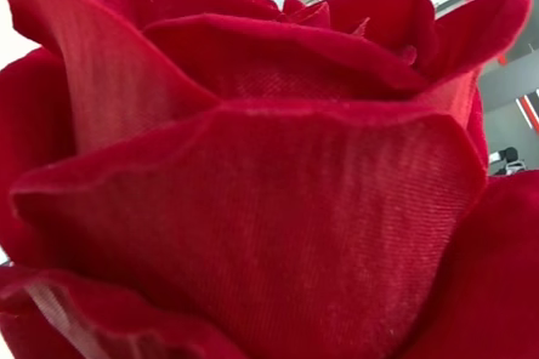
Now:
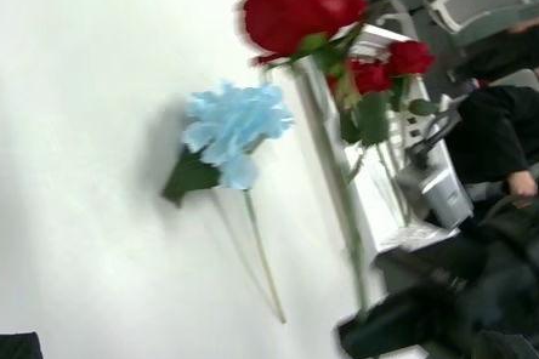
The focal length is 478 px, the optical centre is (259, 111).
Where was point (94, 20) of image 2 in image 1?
out of view
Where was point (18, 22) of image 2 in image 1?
out of view
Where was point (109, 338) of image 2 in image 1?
out of view
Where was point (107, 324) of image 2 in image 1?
out of view
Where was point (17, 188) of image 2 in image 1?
out of view
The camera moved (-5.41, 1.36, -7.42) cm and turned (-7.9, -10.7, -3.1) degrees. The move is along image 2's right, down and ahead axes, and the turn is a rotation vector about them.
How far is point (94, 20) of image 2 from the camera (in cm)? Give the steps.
In image 1: out of view, so can't triangulate
Depth ≈ 47.4 cm
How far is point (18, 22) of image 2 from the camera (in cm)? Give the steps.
In image 1: out of view, so can't triangulate
Depth ≈ 40.8 cm
